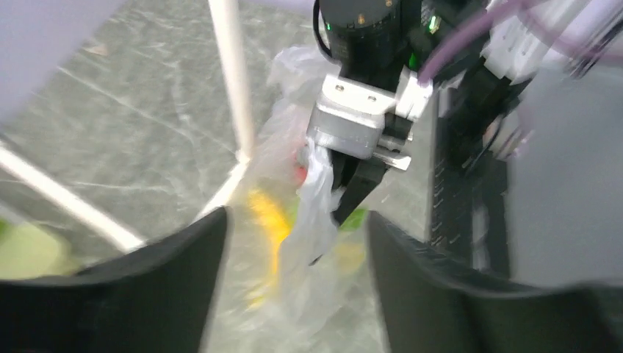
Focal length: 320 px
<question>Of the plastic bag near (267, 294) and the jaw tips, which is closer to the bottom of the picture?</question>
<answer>the plastic bag near (267, 294)</answer>
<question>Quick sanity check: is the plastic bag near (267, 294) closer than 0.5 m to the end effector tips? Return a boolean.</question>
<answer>true</answer>
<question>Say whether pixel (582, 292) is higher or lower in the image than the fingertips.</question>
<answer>lower</answer>
